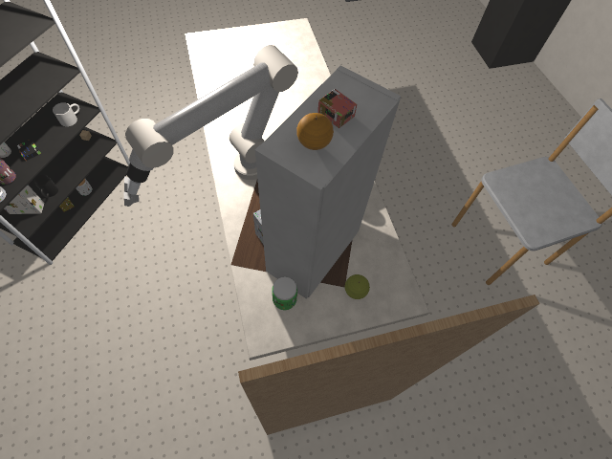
The depth of the spot at pixel x=231, y=297 is 2.21 meters.
The spot at pixel x=231, y=297 and the spot at pixel x=240, y=345 sit about 0.25 meters from each other.
From the viewpoint, the jar at x=284, y=293 is farther than the box at x=337, y=108 by approximately 0.37 meters.
